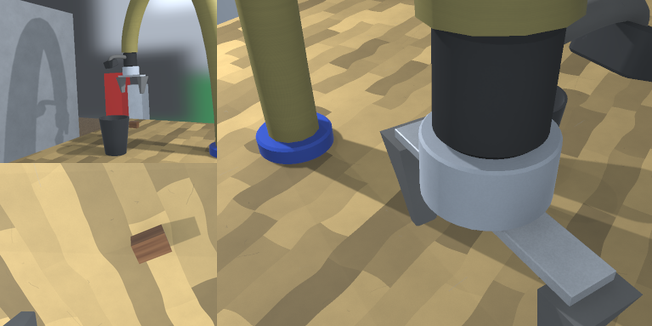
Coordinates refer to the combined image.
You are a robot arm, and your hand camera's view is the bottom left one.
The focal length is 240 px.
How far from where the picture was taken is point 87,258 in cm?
25.7

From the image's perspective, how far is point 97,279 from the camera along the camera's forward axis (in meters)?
0.27

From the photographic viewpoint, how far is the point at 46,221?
0.796 feet

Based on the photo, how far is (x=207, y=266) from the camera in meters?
0.25

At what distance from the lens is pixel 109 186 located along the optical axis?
0.734 feet

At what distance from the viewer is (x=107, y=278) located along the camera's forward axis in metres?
0.27

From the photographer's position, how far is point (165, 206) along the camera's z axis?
227 mm

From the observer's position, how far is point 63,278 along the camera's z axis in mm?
269

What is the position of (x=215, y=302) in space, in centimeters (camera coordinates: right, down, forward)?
(11.9, 6.5, 26.9)

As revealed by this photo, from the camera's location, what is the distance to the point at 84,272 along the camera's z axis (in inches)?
10.39
